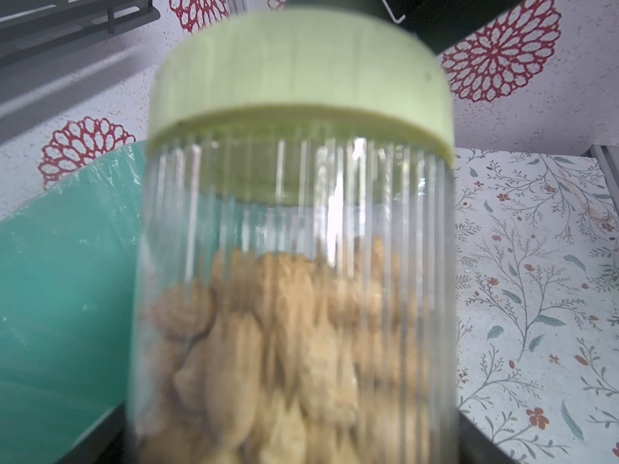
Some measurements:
Input: Does the spot at (571, 256) lie beyond 0.3m of the camera? Answer in JSON.
Output: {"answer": true}
Input: Depth ordering question: the spot at (127, 78) in front of the spot at (106, 225) relative to the camera? Answer in JSON.
Output: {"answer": false}
Input: Depth of the spot at (37, 115) from the viewer? Give it in m. Roughly is fine. Answer in JSON.
Output: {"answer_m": 0.33}
Input: Not the pixel distance, the real one: how far is the spot at (37, 115) from the spot at (571, 256)? Give it in m. Roughly is fine. Answer in JSON.
Output: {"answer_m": 0.78}
Input: Between the spot at (514, 54) and the spot at (146, 16), which is at greater depth? Answer in JSON.
Output: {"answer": "spot at (514, 54)"}
Input: Distance from the spot at (106, 225) to the spot at (146, 16)? Give it in m. Roughly is fine. Answer in JSON.
Output: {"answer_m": 0.32}
